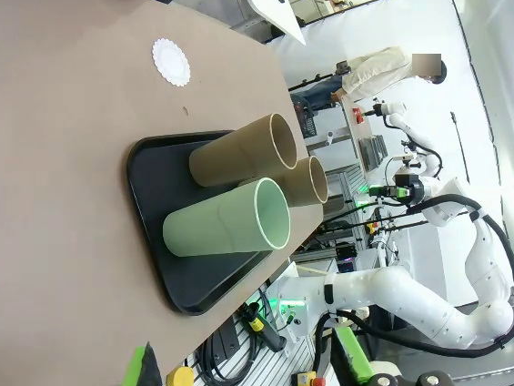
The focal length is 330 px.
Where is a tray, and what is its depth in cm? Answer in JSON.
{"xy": [162, 185], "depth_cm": 46.0}
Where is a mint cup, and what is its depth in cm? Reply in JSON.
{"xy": [245, 219], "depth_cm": 36.1}
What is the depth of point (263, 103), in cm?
82.6
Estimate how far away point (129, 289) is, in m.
0.380
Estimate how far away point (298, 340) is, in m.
1.072
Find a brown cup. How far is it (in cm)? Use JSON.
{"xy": [258, 150], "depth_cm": 44.5}
